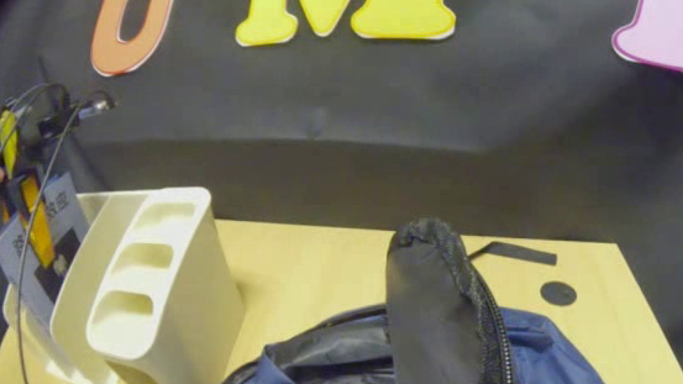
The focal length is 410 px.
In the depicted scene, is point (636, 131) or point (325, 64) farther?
point (325, 64)

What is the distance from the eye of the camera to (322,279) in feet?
2.147

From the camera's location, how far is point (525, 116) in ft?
1.812

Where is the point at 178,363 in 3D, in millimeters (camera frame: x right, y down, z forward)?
(-201, 189, 392)

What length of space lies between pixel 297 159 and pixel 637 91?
561 mm

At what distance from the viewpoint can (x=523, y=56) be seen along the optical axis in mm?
515

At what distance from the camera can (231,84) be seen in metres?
0.699

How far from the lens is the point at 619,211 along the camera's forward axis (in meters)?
0.567

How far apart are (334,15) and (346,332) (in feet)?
1.680

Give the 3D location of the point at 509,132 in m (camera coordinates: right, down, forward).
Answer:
(0.244, -0.108, 0.573)

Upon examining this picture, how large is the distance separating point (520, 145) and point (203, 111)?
1.868ft

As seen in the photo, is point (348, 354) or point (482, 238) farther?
point (482, 238)

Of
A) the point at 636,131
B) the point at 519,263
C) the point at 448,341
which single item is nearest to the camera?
the point at 448,341

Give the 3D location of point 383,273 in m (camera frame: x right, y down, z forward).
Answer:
(0.067, 0.148, 0.648)

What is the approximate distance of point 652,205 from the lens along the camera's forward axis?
534 mm

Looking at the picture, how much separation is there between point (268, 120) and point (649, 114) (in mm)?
613

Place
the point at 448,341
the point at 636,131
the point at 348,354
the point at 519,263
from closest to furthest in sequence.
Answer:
the point at 448,341, the point at 348,354, the point at 636,131, the point at 519,263

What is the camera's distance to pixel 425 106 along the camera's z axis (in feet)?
1.975

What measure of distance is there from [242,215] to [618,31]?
0.761m

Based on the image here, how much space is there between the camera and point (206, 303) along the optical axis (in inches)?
19.16

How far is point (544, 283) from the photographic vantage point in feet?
1.861

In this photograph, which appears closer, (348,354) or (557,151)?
(348,354)

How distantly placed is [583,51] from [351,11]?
1.137 feet
